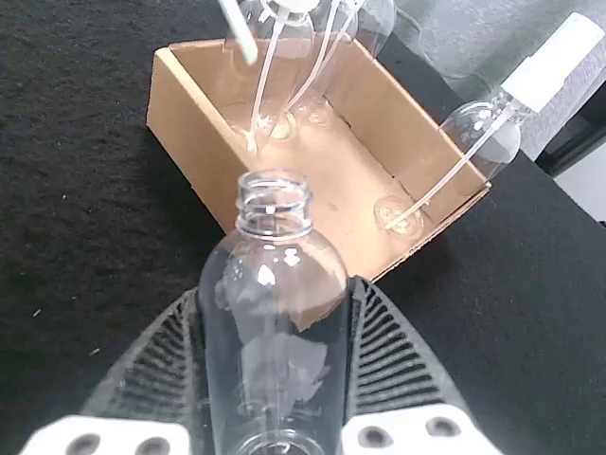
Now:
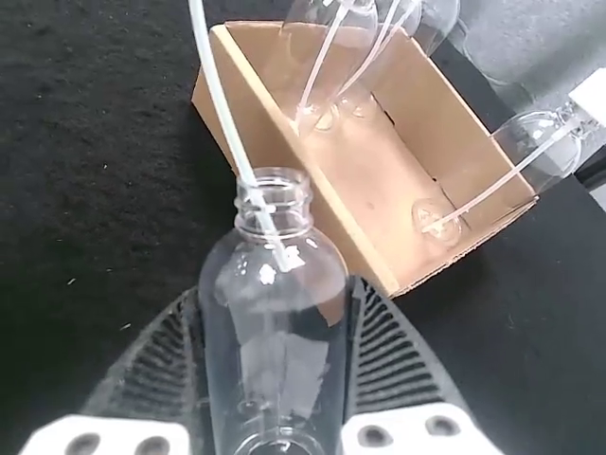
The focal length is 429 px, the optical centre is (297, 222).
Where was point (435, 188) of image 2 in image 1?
[395, 185]
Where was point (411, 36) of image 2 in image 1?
[355, 41]
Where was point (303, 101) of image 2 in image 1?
[255, 114]
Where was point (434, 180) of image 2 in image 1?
[393, 177]
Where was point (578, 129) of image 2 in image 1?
[514, 117]
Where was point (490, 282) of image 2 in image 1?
[456, 269]
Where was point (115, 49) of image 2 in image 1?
[65, 80]
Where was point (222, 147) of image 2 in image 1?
[180, 166]
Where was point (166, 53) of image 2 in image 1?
[117, 79]
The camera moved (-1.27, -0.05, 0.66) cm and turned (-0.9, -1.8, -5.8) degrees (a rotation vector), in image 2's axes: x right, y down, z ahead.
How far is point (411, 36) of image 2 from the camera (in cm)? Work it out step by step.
Same point in image 1: (355, 41)
Lens distortion: small
Corrected for the turn = (355, 41) rotated by (0.9, 1.8, 5.8) degrees = (388, 40)
Disparity in x = 388 − 411 = -23 px
Pixels from centre = 388 − 297 = 91 px
Depth = (focal length × move right − pixels from centre × move ahead) ÷ disparity = (429 × (-1.27) − 91 × 0.66) ÷ (-23) = (-544.83 − 60.06) ÷ (-23) = -604.89 ÷ (-23) = 26.3 cm
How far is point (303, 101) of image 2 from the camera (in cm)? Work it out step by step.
Same point in image 1: (255, 114)
Lens distortion: small
Corrected for the turn = (255, 114) rotated by (0.9, 1.8, 5.8) degrees = (280, 104)
Disparity in x = 280 − 303 = -23 px
Pixels from centre = 280 − 297 = -17 px
Depth = (focal length × move right − pixels from centre × move ahead) ÷ disparity = (429 × (-1.27) − (-17) × 0.66) ÷ (-23) = (-544.83 − (-11.22)) ÷ (-23) = -533.61 ÷ (-23) = 23.2 cm
